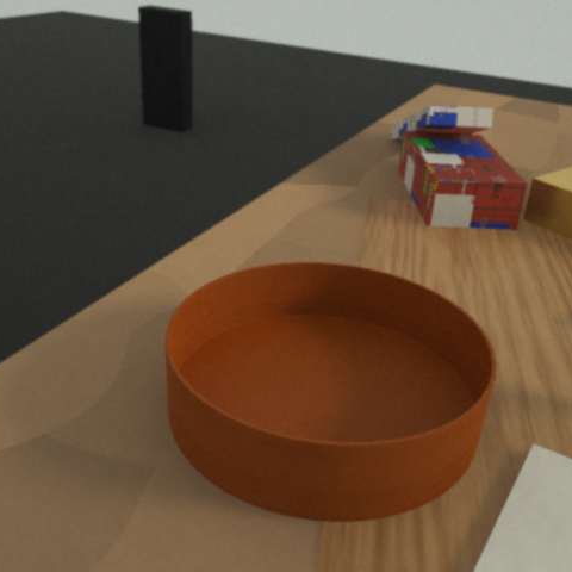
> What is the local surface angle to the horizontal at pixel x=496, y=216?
90°
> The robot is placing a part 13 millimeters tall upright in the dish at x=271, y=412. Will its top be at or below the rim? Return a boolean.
true
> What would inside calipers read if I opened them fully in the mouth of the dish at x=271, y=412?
120 millimeters
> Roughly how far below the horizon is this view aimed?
28°
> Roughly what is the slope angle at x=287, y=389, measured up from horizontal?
0°
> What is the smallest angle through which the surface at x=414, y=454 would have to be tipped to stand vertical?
0°
